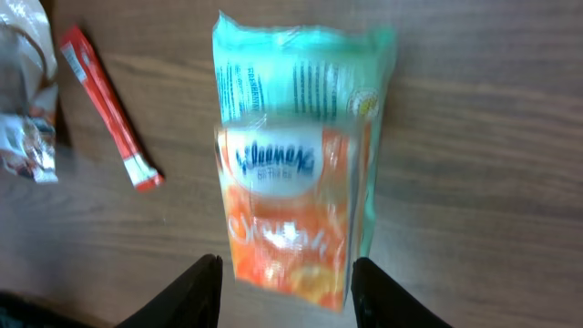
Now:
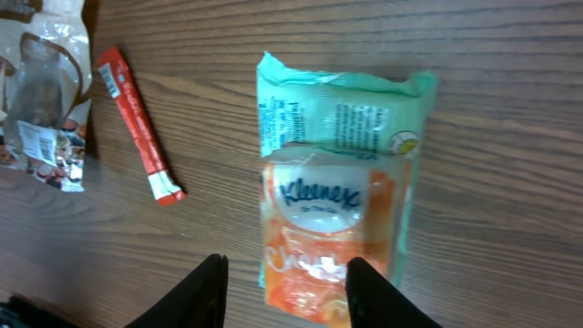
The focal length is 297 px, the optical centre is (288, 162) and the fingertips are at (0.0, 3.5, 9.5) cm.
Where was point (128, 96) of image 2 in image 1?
[95, 78]
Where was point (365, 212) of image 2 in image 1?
[320, 173]
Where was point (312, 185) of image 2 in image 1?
[267, 150]
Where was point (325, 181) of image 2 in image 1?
[279, 144]
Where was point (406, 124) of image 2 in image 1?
[365, 82]
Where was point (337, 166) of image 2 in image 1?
[291, 127]
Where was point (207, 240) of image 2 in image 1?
[189, 224]
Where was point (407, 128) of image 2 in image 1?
[366, 86]
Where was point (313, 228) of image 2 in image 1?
[271, 194]
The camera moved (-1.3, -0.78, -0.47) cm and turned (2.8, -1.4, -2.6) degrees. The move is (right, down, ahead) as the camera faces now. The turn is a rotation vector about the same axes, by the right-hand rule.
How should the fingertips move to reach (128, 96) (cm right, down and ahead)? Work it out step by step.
Match in image 1: (95, 78)
Lens distortion: small
Without the rotation = (95, 78) rotated by (-2.8, 1.4, 2.6) degrees = (111, 86)
Shift in x = 111 - 128 = -17 px
Pixels from centre = 111 - 288 = -177 px
Depth = (focal length * move right - pixels from centre * move ahead) / shift = (297 * (-1.3) - (-177) * (-0.47)) / (-17) = (-386.1 - 83.19) / (-17) = -469.29 / (-17) = 27.6 cm
Right of the camera: about -15.0 cm
Down from the camera: about -6.3 cm
From the fingertips = (right, down, depth) - fingertips = (-15.0, -6.3, 27.6) - (0.0, 3.5, 9.5) = (-15.0, -9.8, 18.1) cm
Between the fingers? no
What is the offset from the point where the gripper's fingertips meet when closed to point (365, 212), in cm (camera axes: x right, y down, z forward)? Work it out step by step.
Match in image 1: (320, 173)
Lens distortion: small
Without the rotation = (320, 173) rotated by (-2.8, 1.4, 2.6) degrees = (327, 189)
Shift in x = 327 - 365 = -38 px
Pixels from centre = 327 - 288 = 39 px
Depth = (focal length * move right - pixels from centre * move ahead) / shift = (297 * (-1.3) - 39 * (-0.47)) / (-38) = (-386.1 - (-18.33)) / (-38) = -367.77 / (-38) = 9.7 cm
Right of the camera = (x - centre x) * depth / focal length = (365 - 288) * 9.7 / 297 = 2.5 cm
Down from the camera = (y - centre y) * depth / focal length = (212 - 162) * 9.7 / 297 = 1.6 cm
From the fingertips = (right, down, depth) - fingertips = (2.5, 1.6, 9.7) - (0.0, 3.5, 9.5) = (2.5, -1.9, 0.2) cm
Between the fingers? maybe
